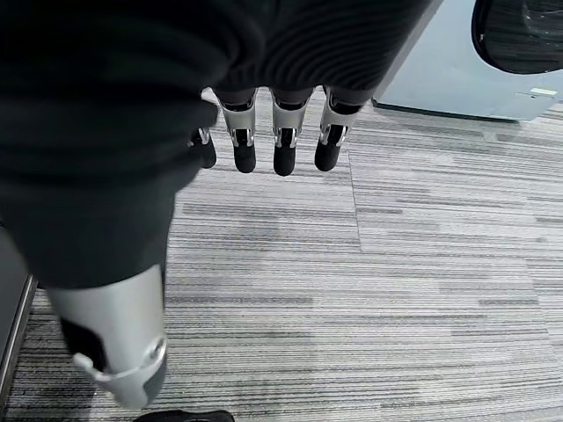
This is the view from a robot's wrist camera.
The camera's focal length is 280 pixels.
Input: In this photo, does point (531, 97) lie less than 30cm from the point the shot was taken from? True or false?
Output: False.
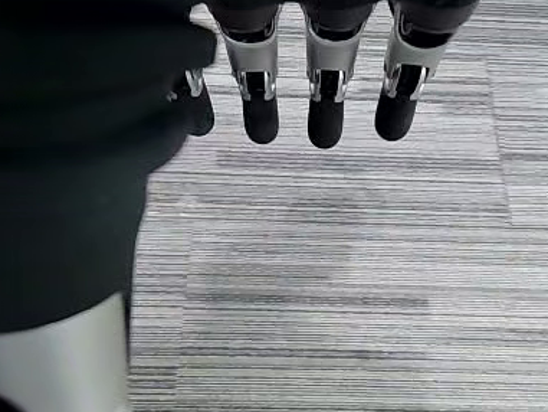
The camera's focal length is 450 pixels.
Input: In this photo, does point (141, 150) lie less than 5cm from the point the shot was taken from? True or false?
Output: False.
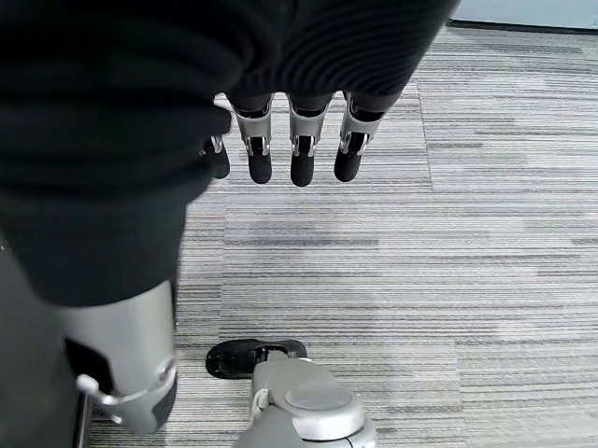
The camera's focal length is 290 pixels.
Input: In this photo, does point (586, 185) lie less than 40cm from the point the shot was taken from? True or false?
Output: False.
